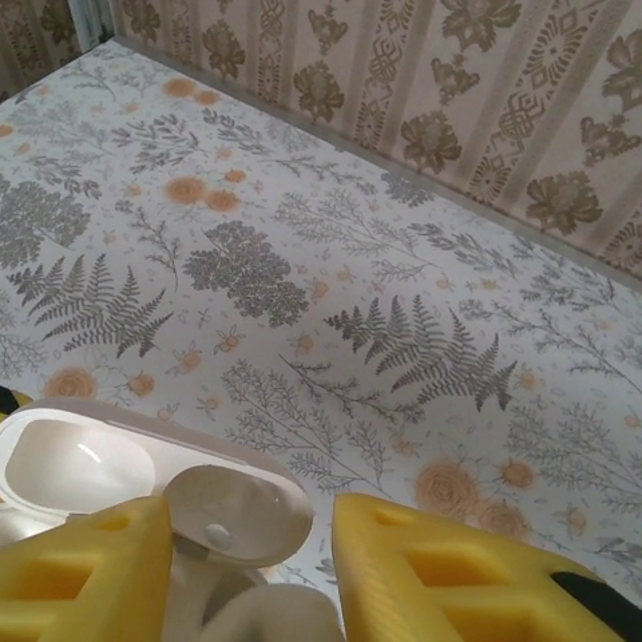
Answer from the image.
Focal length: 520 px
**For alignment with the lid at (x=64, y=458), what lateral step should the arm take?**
Left 3.2 centimetres

